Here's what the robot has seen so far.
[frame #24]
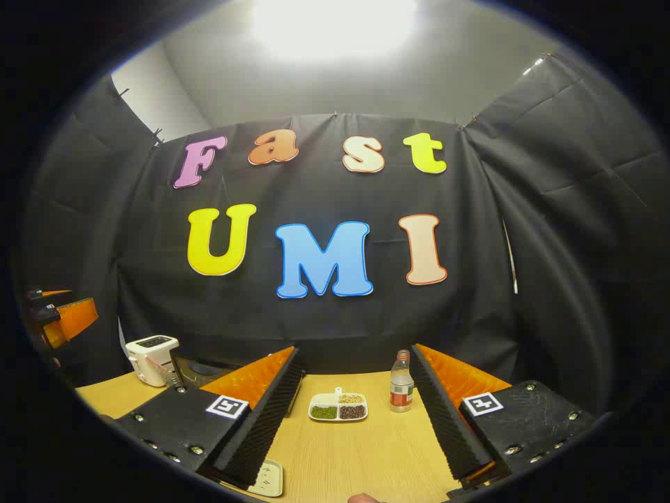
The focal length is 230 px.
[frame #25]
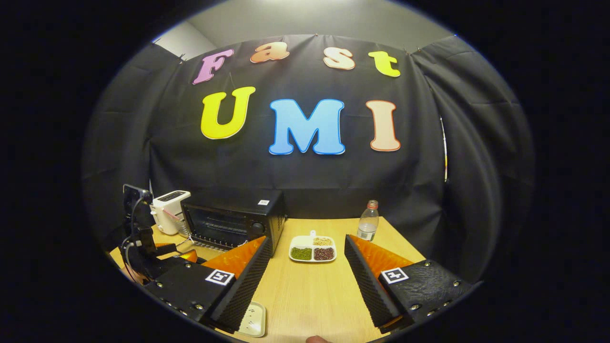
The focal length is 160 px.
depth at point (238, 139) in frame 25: 63.3 cm
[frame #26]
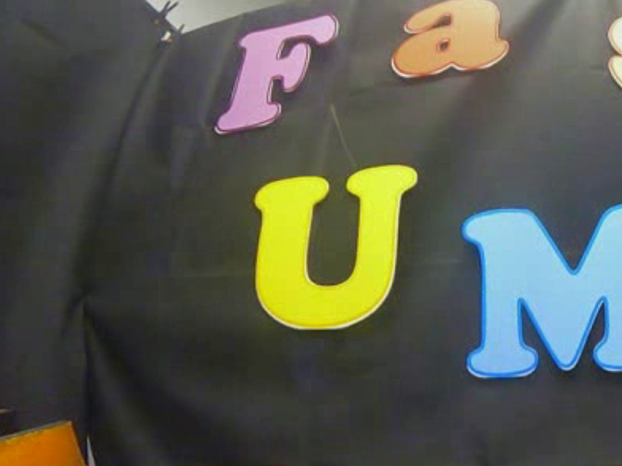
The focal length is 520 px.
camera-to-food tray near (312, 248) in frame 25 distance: 44.9 cm
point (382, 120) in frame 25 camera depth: 61.4 cm
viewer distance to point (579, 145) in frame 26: 73.0 cm
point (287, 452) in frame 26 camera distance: 82.1 cm
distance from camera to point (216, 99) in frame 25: 59.2 cm
